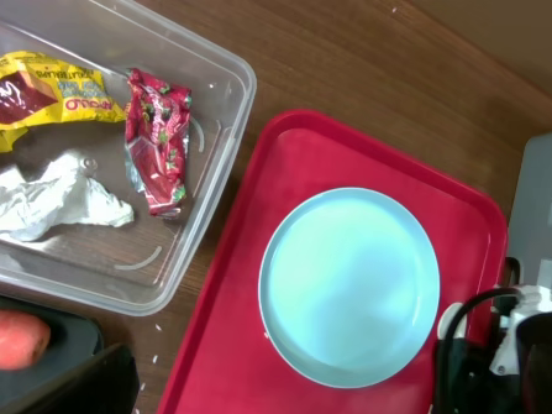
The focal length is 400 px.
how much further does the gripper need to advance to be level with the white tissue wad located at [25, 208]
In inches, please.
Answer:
7.7
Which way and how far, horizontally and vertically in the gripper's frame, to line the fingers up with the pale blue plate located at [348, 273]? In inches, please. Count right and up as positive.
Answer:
(0.6, -5.7)
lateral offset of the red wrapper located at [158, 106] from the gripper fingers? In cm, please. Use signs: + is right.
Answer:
-14.4
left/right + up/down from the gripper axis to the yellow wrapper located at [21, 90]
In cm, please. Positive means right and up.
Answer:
(-21.2, 3.5)
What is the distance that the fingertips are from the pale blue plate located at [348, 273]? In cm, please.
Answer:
29.9
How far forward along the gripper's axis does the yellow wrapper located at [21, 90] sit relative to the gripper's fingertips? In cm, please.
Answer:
21.0
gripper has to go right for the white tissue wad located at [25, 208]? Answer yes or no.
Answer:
No
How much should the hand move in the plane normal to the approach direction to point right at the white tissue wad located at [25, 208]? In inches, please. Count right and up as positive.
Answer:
(-8.9, -1.8)
